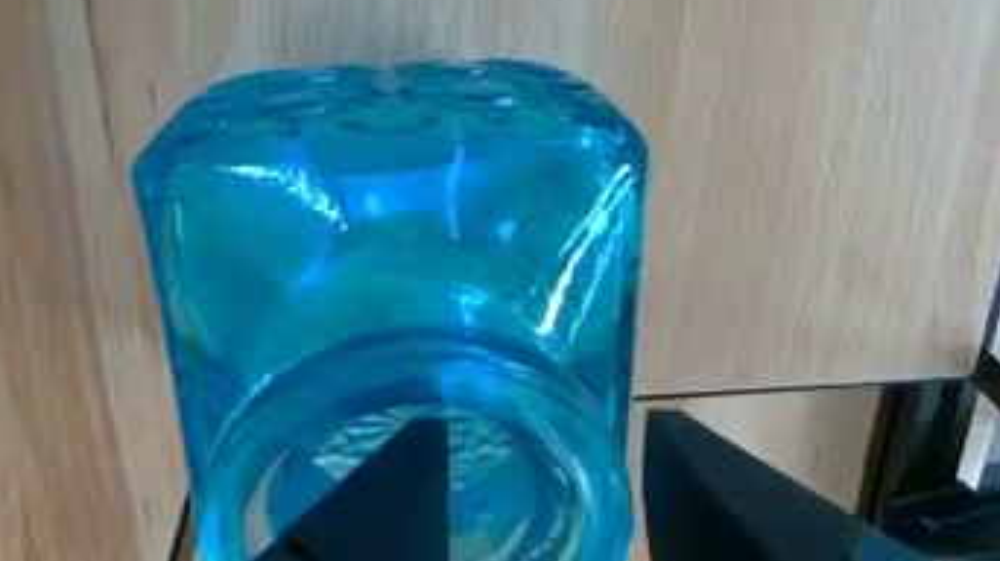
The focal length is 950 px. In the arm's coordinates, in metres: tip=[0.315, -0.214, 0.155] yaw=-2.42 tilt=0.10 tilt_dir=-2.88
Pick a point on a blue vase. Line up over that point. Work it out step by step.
Blue vase: at (390, 363)
Going straight down, the gripper lands at: (537, 407)
Offset right in the image ≈ -0.018 m
Offset up in the image ≈ 0.005 m
Image right, in the arm's axes = (cos(yaw), sin(yaw)) = (cos(-2.42), sin(-2.42)) = (-0.751, -0.661)
Image up, in the arm's axes = (-sin(yaw), cos(yaw)) = (0.661, -0.751)
Move = offset right * image right + offset up * image up = -0.018 * (-0.751, -0.661) + 0.005 * (0.661, -0.751) = (0.017, 0.008) m
Goal = tip + move = (0.315, -0.214) + (0.017, 0.008) = (0.332, -0.206) m
Distance to move = sqrt(0.017^2 + 0.008^2) = 0.019 m
Lined up before the move (within 0.02 m)? 0.019 < 0.02, so yes
